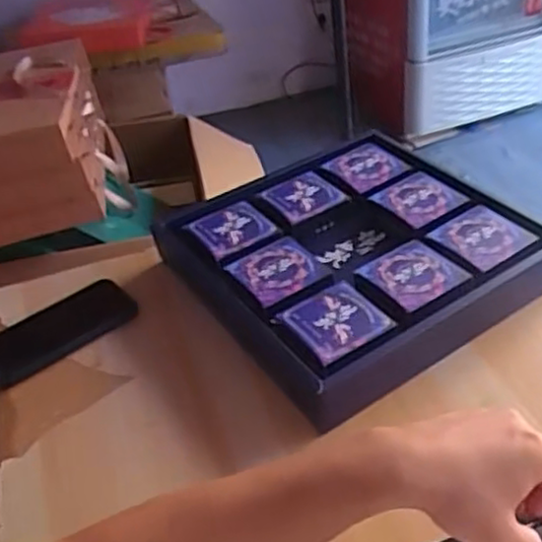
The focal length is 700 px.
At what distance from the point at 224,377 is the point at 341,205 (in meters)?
0.262

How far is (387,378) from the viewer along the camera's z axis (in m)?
0.666

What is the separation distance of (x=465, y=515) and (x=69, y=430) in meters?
0.384

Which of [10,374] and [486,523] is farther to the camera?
[10,374]

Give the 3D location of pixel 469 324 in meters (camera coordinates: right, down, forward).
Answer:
(0.200, 0.054, 0.704)

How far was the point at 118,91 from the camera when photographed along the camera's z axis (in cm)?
223.8

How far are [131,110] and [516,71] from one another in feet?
4.916

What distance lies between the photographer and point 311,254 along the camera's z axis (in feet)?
2.550

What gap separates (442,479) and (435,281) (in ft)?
0.940

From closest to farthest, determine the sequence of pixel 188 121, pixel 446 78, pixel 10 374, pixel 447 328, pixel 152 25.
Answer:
pixel 447 328
pixel 10 374
pixel 188 121
pixel 152 25
pixel 446 78

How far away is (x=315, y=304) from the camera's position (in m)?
0.711

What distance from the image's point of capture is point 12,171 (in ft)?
4.094

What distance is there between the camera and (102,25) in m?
2.052

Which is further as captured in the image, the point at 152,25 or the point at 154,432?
the point at 152,25

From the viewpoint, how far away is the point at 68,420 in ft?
2.252

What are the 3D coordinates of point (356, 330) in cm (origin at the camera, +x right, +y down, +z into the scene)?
(8.2, 5.7, 67.7)

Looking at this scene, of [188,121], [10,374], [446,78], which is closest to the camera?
[10,374]

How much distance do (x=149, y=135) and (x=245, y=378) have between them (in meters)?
1.211

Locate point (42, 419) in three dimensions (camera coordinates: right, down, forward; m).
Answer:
(-0.216, 0.140, 0.697)

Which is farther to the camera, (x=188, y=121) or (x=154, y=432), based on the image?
(x=188, y=121)

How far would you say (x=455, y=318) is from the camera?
2.249 feet

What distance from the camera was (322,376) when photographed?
62.7 cm

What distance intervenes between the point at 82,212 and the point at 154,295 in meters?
0.628
